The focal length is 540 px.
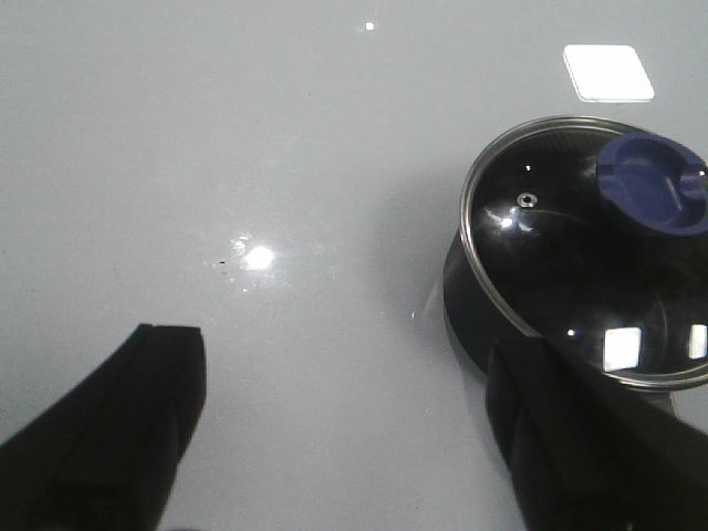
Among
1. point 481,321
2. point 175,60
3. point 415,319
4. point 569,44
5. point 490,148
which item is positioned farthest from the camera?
point 569,44

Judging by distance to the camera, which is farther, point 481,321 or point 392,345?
point 392,345

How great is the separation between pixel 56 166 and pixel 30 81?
0.331 ft

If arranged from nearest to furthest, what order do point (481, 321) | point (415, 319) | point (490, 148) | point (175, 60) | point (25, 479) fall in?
point (25, 479)
point (481, 321)
point (490, 148)
point (415, 319)
point (175, 60)

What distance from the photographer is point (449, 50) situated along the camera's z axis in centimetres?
51.8

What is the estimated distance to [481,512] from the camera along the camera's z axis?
312 millimetres

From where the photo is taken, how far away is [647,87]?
50.7 cm

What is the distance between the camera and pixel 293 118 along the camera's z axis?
1.507ft

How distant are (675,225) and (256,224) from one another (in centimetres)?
26.7

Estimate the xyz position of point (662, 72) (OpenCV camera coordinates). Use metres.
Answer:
(0.292, -0.160, 0.520)

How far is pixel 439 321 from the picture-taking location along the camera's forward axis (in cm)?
37.1

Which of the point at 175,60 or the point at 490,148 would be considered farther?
the point at 175,60

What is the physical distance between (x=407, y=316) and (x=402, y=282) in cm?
2.6

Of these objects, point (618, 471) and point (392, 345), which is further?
point (392, 345)

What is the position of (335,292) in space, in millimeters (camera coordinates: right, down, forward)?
(-13, 36, 377)

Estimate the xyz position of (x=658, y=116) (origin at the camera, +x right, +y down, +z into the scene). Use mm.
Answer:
(271, -111, 489)

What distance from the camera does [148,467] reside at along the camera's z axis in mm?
76

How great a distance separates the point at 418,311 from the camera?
374 mm

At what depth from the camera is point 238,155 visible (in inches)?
17.11

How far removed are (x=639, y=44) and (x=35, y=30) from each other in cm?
57.1

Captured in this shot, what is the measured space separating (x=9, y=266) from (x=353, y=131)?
0.271 meters

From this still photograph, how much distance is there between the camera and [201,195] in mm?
413

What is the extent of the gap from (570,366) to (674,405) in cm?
32.1
